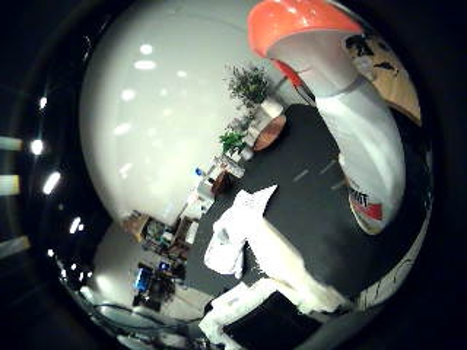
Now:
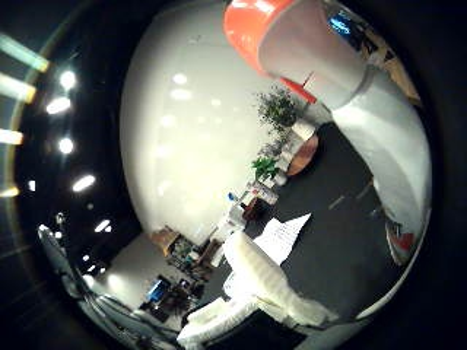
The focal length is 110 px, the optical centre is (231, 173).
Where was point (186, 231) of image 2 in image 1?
[155, 212]
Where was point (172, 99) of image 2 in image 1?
[135, 70]
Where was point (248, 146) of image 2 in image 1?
[214, 121]
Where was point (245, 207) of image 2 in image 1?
[214, 182]
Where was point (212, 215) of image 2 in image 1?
[180, 192]
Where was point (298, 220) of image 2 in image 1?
[266, 191]
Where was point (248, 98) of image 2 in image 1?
[220, 71]
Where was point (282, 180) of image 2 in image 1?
[248, 154]
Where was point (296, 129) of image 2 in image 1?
[266, 106]
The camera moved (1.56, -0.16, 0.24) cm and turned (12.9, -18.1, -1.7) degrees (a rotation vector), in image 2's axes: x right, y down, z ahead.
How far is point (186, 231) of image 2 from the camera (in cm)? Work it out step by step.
Same point in image 1: (155, 212)
Lens distortion: too large to triangulate
Estimated depth ~ 199.3 cm
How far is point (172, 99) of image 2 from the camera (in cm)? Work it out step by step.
Same point in image 1: (135, 70)
Lens distortion: too large to triangulate
Estimated depth ~ 95.3 cm
